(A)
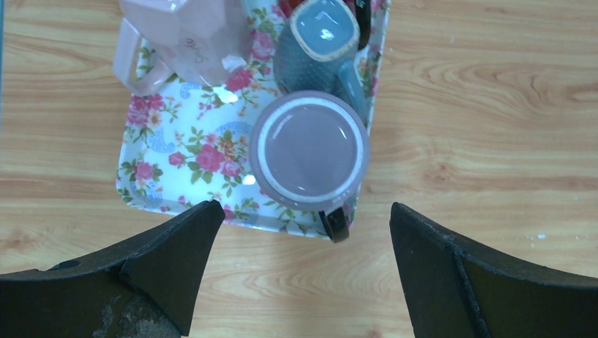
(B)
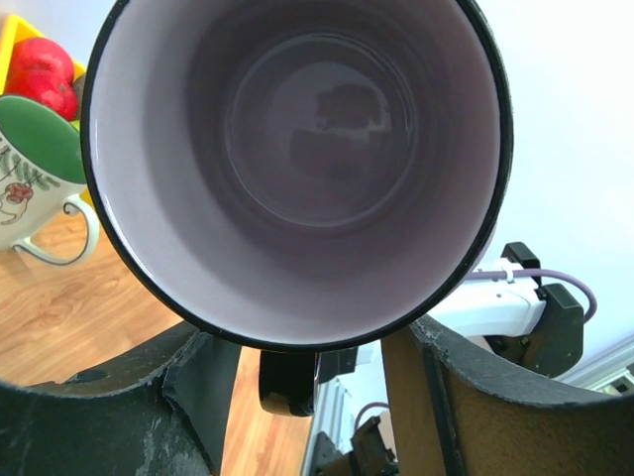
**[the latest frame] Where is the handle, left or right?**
Left

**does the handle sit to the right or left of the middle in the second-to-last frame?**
Left

